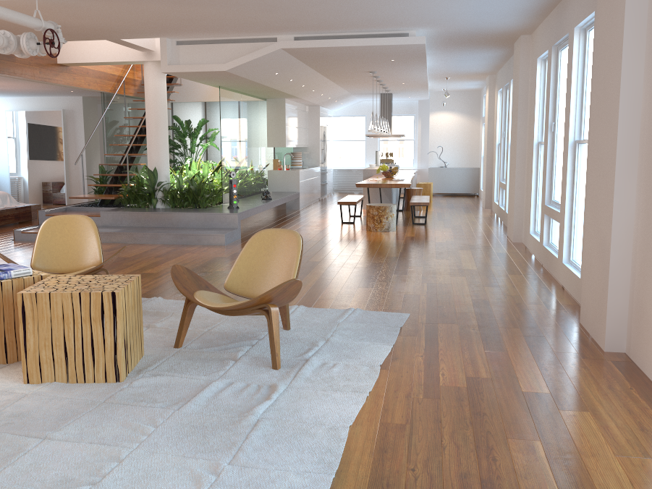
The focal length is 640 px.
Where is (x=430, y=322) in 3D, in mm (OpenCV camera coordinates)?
(775, 580, 4762)

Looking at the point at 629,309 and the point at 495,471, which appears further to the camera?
the point at 629,309

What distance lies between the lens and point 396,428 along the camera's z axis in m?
2.99

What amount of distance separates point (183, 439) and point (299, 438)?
52 centimetres

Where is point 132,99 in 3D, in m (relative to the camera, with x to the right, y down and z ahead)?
(-3.79, -2.85, 12.51)

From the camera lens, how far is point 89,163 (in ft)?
44.4

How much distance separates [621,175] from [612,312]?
0.85m

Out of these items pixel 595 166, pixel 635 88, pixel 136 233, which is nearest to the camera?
pixel 635 88

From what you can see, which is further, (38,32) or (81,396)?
(38,32)

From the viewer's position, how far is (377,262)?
725cm

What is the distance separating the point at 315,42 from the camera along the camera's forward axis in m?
7.99

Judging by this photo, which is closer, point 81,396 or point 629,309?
point 81,396

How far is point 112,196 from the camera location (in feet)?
33.0

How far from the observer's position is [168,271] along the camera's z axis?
6732mm

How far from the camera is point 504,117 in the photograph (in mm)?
11468

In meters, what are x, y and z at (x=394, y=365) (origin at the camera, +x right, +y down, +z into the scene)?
(0.41, 0.72, 3.84)

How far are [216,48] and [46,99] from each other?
667 centimetres

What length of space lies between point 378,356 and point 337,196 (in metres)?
12.9

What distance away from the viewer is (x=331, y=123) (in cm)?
1725

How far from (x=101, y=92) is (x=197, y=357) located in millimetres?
8777

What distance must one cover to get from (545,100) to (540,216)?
1.51 meters

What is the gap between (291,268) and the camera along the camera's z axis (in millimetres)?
4190

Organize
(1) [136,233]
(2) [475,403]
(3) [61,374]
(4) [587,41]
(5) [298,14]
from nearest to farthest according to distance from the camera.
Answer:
(2) [475,403] < (3) [61,374] < (4) [587,41] < (5) [298,14] < (1) [136,233]
